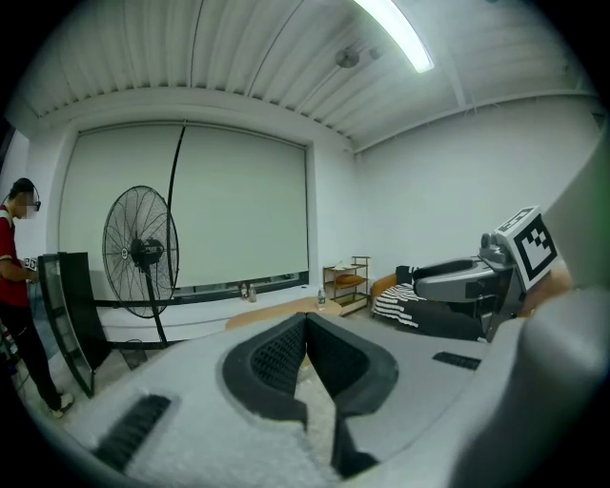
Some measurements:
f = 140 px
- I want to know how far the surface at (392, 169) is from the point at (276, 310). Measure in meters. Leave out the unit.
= 2.55
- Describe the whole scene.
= A wide fisheye view shows a white-walled room with a ribbed ceiling, a bright ceiling light and a large window covered by a pale blind. A large black fan stands in front of the window, and a person in a red top and dark trousers is at the left edge. Dark gripper jaws fill the lower middle, and a device with a black-and-white square marker is on the right.
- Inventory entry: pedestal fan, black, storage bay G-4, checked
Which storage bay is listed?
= The listed storage bay is G-4.
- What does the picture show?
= It shows a fisheye view past dark gripper jaws into a white room with a large fan, a covered window and a person at the left.
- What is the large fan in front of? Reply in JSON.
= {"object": "large fan", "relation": "in front of", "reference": "window with a pale blind"}
